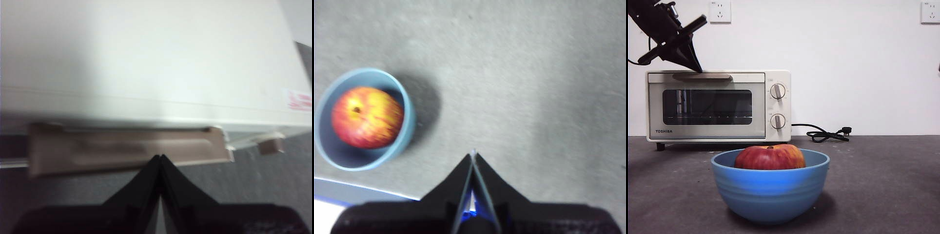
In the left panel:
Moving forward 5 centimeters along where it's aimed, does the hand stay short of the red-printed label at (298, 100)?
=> yes
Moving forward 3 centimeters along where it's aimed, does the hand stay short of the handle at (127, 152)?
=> no
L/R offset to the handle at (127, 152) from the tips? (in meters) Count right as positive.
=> -0.021
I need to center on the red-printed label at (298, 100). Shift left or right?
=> right
